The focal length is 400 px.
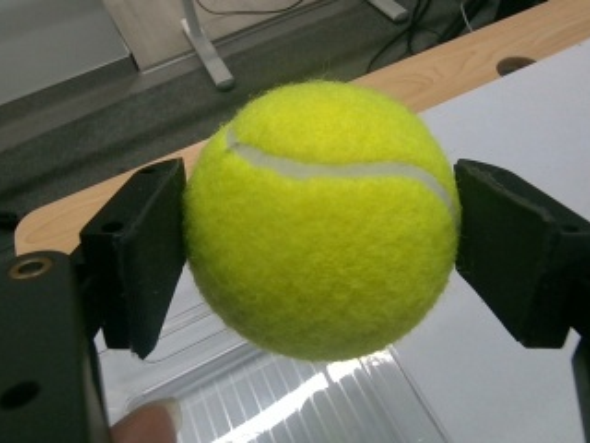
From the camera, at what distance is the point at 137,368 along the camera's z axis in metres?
0.268

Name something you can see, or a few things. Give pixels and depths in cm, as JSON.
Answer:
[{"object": "tennis ball", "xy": [321, 220], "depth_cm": 6.5}]

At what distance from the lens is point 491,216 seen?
8.6 cm

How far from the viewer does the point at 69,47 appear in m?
1.539

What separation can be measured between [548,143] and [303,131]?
0.366 m

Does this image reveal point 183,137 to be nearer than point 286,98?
No

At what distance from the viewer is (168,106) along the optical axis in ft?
4.960

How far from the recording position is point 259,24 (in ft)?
5.862

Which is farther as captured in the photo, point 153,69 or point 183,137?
point 153,69

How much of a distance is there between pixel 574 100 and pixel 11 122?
178.9 centimetres

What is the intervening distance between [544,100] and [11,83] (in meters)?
1.797

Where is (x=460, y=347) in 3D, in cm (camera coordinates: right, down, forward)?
(10.7, 8.2, 25.9)

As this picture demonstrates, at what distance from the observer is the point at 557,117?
371 millimetres

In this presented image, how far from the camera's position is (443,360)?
25.6 cm

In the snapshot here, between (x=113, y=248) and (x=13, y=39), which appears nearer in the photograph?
(x=113, y=248)

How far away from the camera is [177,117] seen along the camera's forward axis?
1.471 meters

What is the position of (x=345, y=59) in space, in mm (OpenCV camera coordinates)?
(201, -640, 1587)

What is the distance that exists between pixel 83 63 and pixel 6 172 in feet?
1.783
